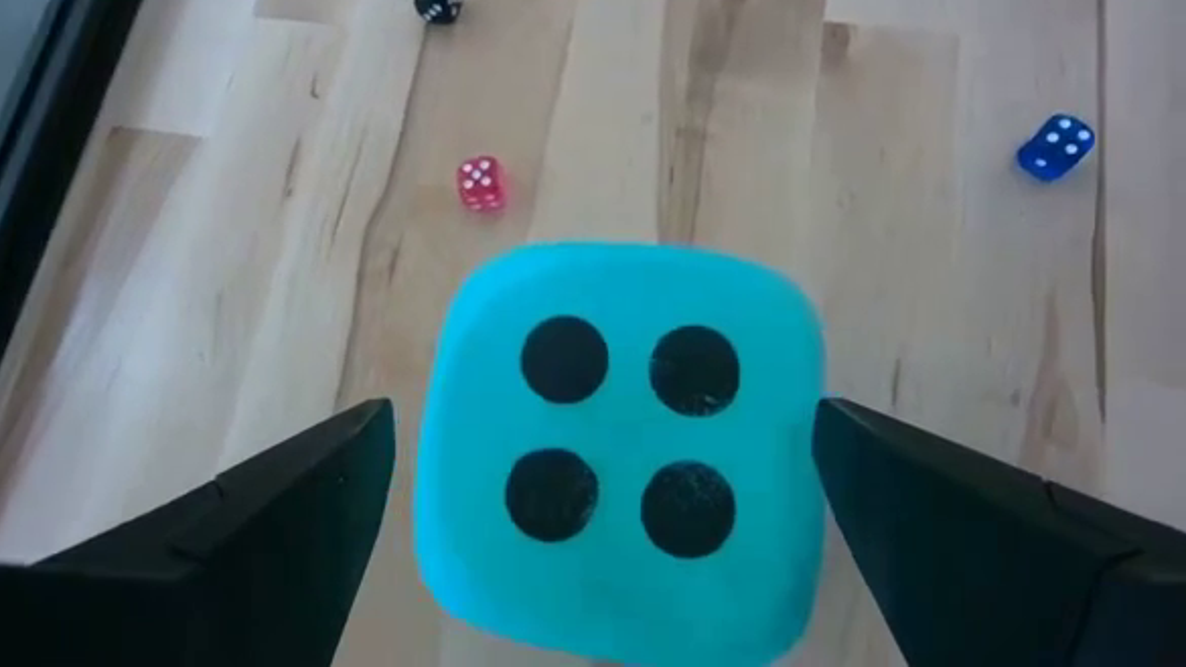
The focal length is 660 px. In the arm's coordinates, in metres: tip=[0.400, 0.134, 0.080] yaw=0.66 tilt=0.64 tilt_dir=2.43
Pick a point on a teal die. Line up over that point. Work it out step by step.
Teal die: pixel (619, 451)
Going straight down, the gripper lands at: (614, 430)
Offset right in the image ≈ 0.001 m
Offset up in the image ≈ -0.004 m
Image right, in the arm's axes = (cos(yaw), sin(yaw)) = (cos(0.66), sin(0.66)) = (0.790, 0.613)
Image up, in the arm's axes = (-sin(yaw), cos(yaw)) = (-0.613, 0.790)
Move = offset right × image right + offset up × image up = 0.001 × (0.790, 0.613) + (-0.004) × (-0.613, 0.790) = (0.003, -0.003) m
Target = tip + move = (0.400, 0.134) + (0.003, -0.003) = (0.403, 0.131) m
Length of the move = √(0.003² + (-0.003)²) = 0.004 m
Lined up before the move (within 0.02 m)? 0.004 < 0.02, so yes
